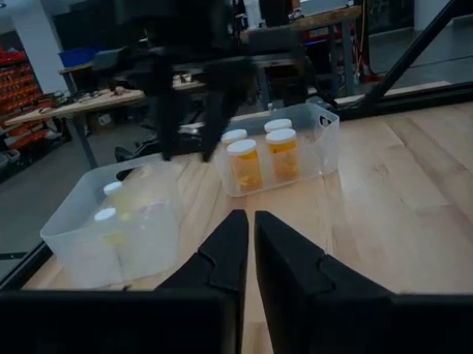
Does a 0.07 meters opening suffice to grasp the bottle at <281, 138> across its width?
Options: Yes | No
Yes
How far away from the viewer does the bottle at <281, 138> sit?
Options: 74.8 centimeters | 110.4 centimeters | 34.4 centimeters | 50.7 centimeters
50.7 centimeters
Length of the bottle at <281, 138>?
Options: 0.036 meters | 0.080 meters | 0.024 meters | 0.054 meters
0.080 meters
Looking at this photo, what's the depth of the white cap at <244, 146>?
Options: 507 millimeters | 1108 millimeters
507 millimeters
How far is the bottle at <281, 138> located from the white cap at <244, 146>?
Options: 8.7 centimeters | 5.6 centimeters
5.6 centimeters
